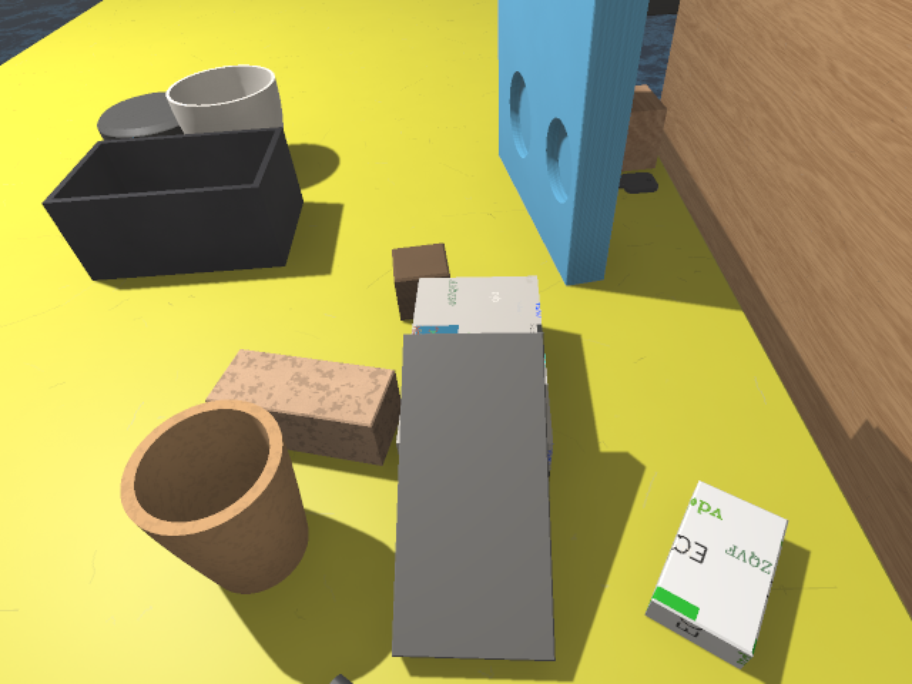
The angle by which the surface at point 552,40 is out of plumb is 0 degrees.
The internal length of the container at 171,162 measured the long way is 0.12 metres.
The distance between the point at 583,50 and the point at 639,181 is 0.18 metres.
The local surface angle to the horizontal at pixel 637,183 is 2 degrees.
